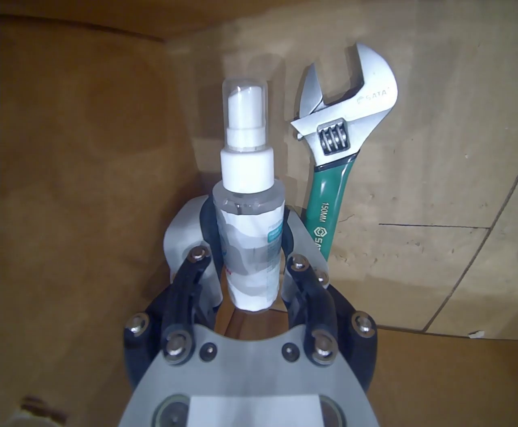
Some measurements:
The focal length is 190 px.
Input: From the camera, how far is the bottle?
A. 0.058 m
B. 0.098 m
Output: B
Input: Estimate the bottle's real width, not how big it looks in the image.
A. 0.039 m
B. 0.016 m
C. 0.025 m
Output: A
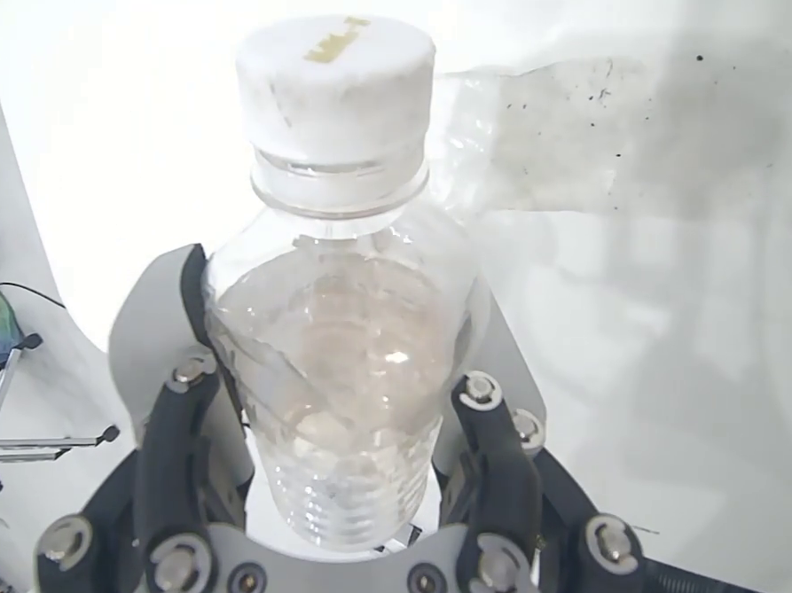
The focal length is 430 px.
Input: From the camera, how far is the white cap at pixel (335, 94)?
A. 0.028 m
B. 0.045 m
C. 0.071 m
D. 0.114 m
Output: C
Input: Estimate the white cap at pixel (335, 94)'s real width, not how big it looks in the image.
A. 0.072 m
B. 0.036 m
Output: B
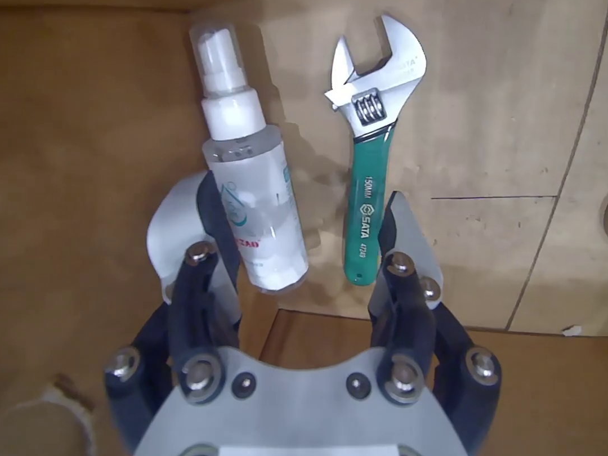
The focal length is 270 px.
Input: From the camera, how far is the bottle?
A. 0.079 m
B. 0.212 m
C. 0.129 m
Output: C
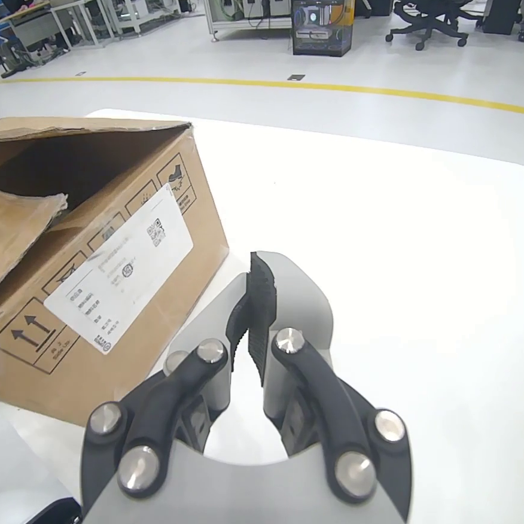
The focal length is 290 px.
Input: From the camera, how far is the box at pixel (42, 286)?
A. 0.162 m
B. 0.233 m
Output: A
